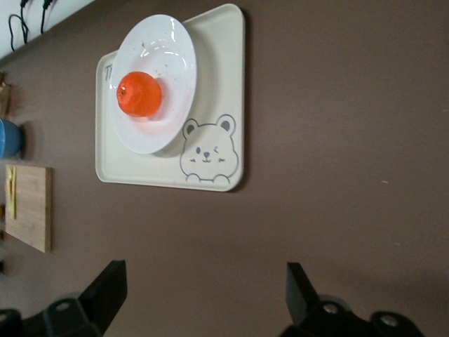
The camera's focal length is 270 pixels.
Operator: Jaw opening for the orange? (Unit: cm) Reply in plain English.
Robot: 6.9cm
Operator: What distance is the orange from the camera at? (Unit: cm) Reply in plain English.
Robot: The depth is 42.5cm.
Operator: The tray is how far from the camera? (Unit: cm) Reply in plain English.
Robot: Its depth is about 41.8cm.
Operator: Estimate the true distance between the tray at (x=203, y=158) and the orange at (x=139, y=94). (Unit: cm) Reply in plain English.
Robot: 14.3cm
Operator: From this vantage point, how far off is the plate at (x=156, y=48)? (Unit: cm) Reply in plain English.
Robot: Depth: 47.7cm.
